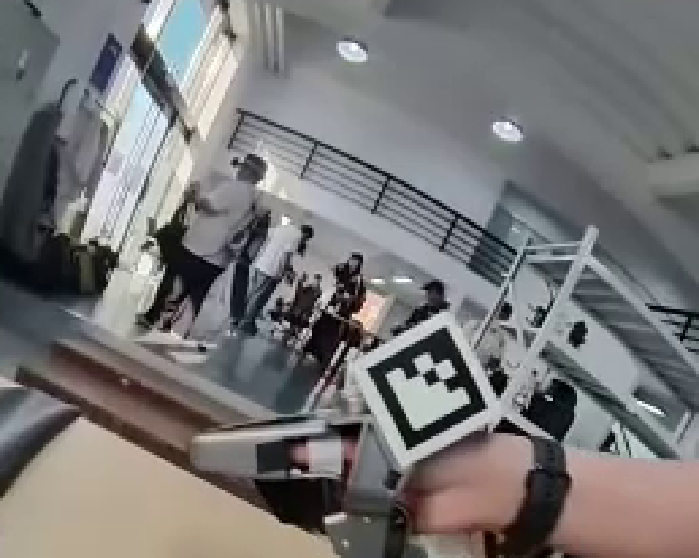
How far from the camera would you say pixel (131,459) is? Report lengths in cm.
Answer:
34.6 centimeters.
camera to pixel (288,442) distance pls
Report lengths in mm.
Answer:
243 millimeters.
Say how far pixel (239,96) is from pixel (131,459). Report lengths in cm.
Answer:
779.8 centimeters.
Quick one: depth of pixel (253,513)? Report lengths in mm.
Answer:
384 millimeters.
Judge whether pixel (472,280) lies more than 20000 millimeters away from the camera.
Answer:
No.
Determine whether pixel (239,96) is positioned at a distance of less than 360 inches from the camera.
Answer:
Yes.
